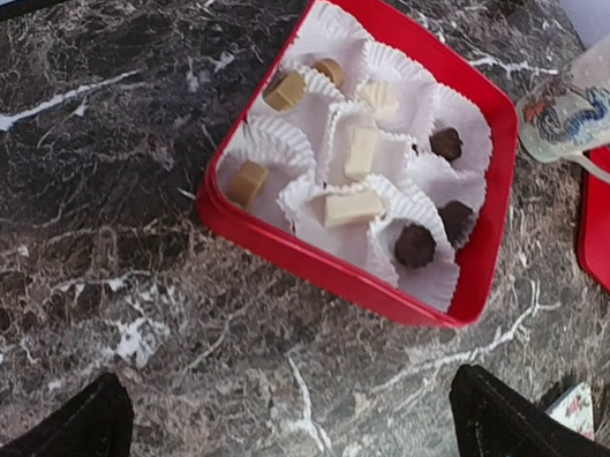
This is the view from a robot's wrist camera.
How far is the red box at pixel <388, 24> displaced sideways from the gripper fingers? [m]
0.073 to the right
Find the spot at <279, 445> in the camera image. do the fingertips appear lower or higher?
higher
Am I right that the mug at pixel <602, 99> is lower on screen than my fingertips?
no
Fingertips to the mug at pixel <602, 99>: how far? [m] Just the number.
0.332
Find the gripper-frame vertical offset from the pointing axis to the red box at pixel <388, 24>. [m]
0.087 up
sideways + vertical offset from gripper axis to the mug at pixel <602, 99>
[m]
0.262 to the right / 0.052 up
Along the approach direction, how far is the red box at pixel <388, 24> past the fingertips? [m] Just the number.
0.232
